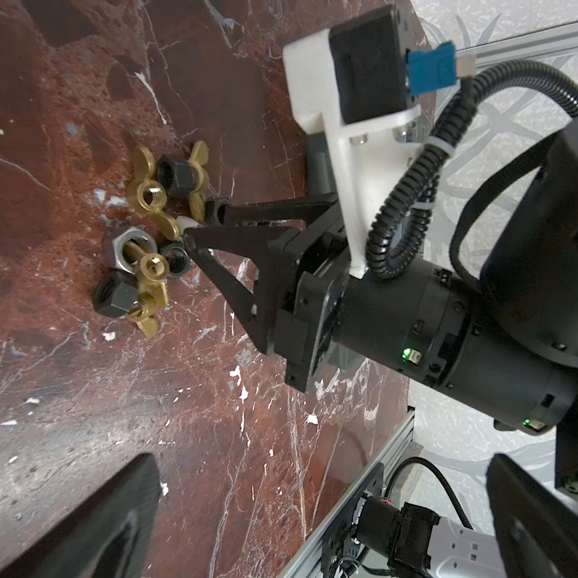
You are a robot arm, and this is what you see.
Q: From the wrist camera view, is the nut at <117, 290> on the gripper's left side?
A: yep
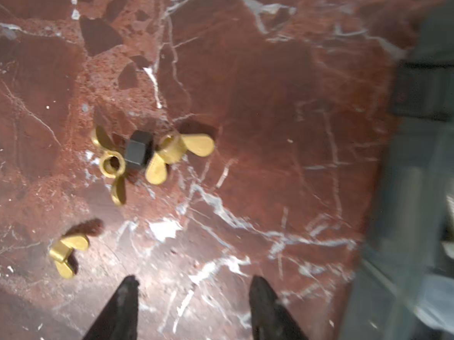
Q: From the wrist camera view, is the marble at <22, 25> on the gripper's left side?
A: yep
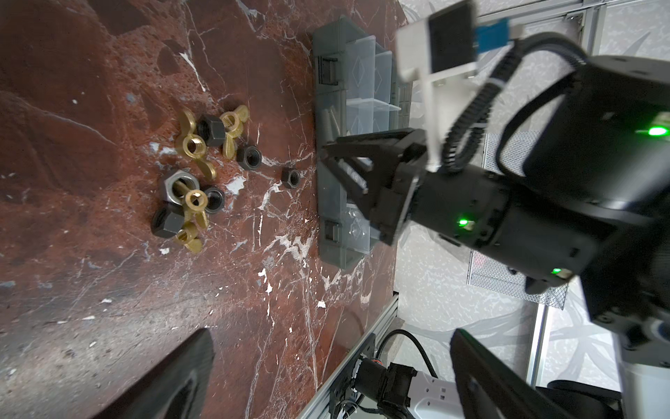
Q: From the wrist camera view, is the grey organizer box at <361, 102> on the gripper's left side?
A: nope
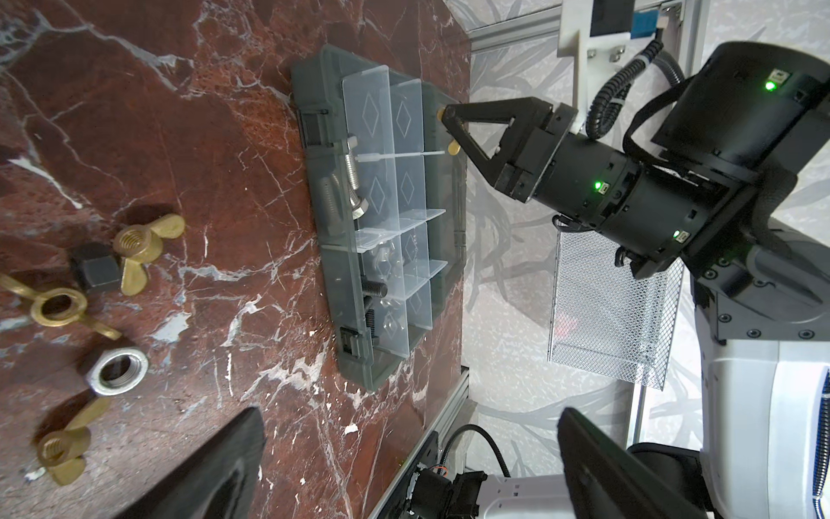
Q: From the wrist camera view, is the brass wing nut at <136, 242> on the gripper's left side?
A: yep
